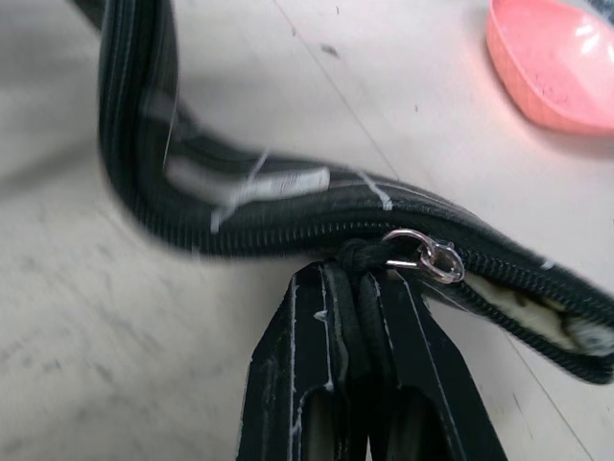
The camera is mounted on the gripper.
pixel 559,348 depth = 9.3cm
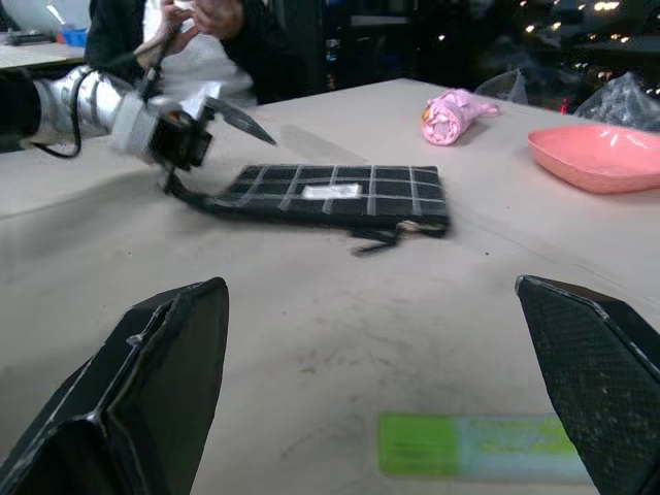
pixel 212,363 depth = 8.7cm
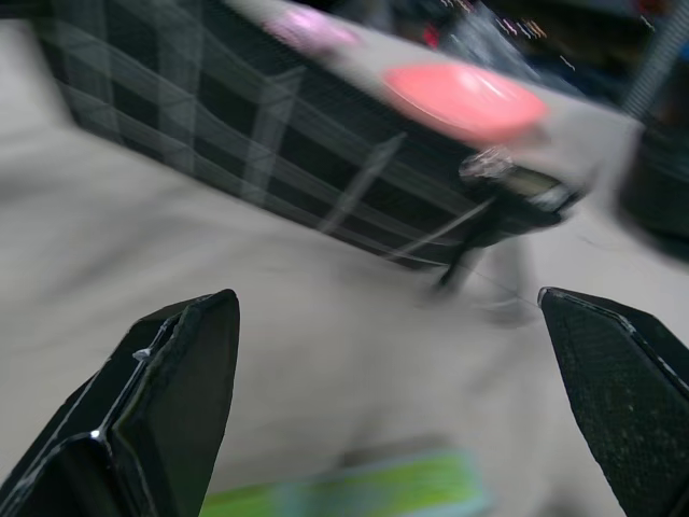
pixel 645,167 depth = 30.2cm
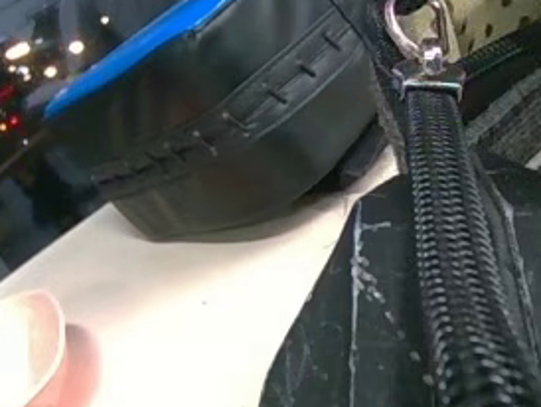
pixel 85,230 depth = 61.1cm
